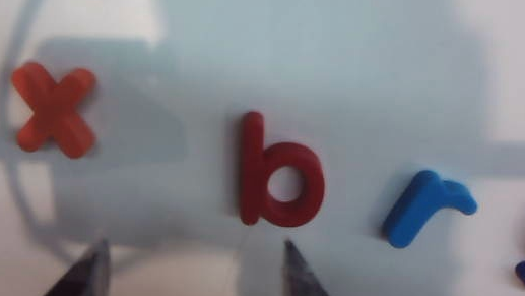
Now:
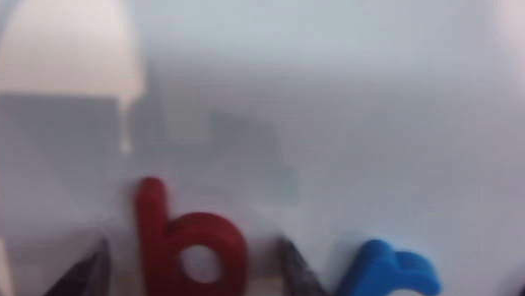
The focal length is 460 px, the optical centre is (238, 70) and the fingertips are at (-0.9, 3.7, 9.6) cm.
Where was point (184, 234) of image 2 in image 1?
[276, 158]
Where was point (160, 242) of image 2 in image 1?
[257, 163]
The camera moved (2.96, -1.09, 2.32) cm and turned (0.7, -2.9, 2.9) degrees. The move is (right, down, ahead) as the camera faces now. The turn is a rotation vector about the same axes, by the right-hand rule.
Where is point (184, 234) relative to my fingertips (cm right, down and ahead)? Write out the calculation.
Same point in image 1: (276, 158)
Lens distortion: small
Without the rotation = (276, 158) rotated by (-0.7, 2.9, -2.9) degrees = (304, 162)
Parallax in x = 304 - 184 = 120 px
Pixels from centre = 304 - 238 = 66 px
Depth = (focal length × move right - pixels from centre × move ahead) / parallax = (460 × 2.96 - 66 × 2.32) / 120 = (1361.6 - 153.12) / 120 = 1208.48 / 120 = 10.1 cm
Right of the camera = (x - centre x) × depth / focal length = (184 - 238) × 10.1 / 460 = -1.2 cm
Down from the camera = (y - centre y) × depth / focal length = (234 - 70) × 10.1 / 460 = 3.6 cm
Offset = (right, down, depth) - fingertips = (-1.2, 3.6, 10.1) - (-0.9, 3.7, 9.6) = (-0.3, -0.1, 0.5) cm
Between the fingers? maybe
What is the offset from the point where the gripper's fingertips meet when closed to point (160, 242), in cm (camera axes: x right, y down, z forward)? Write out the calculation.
Same point in image 1: (257, 163)
Lens distortion: small
Without the rotation = (257, 163) rotated by (-0.7, 2.9, -2.9) degrees = (285, 168)
Parallax in x = 285 - 160 = 125 px
Pixels from centre = 285 - 238 = 47 px
Depth = (focal length × move right - pixels from centre × move ahead) / parallax = (460 × 2.96 - 47 × 2.32) / 125 = (1361.6 - 109.04) / 125 = 1252.56 / 125 = 10.0 cm
Right of the camera = (x - centre x) × depth / focal length = (160 - 238) × 10.0 / 460 = -1.7 cm
Down from the camera = (y - centre y) × depth / focal length = (242 - 70) × 10.0 / 460 = 3.7 cm
Offset = (right, down, depth) - fingertips = (-1.7, 3.7, 10.0) - (-0.9, 3.7, 9.6) = (-0.8, 0.0, 0.4) cm
Between the fingers? yes
